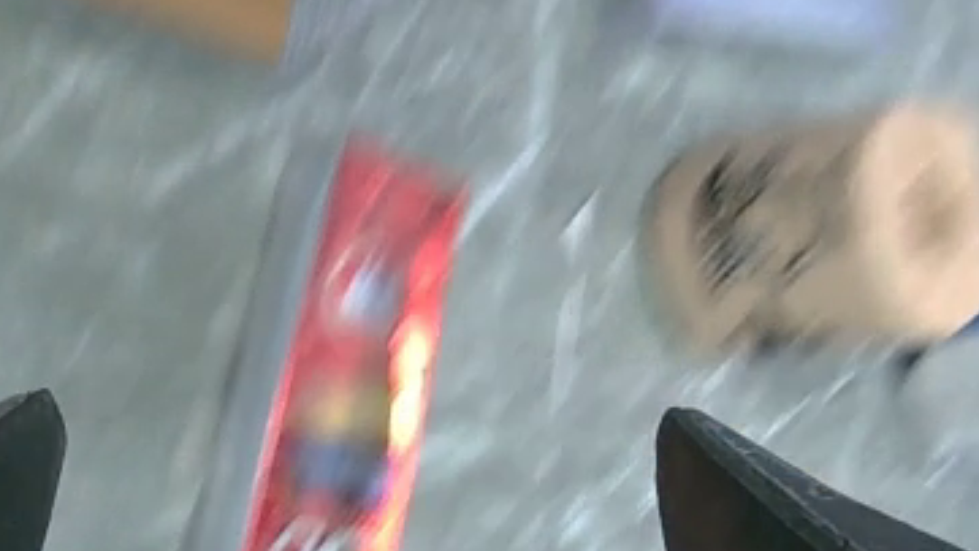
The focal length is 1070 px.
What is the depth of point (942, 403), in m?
0.573
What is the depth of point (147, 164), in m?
0.376
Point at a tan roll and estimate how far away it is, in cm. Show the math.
Pixel: (847, 226)
Endpoints: (804, 125), (845, 336)
Apparent size = √((845 − 804)² + (336 − 125)²) = 215 px
True size ≈ 8.9 cm
Depth = focal length × true size ÷ apparent size = 1070 × 8.9 ÷ 215 = 44.3 cm
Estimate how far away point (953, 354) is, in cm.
54.9
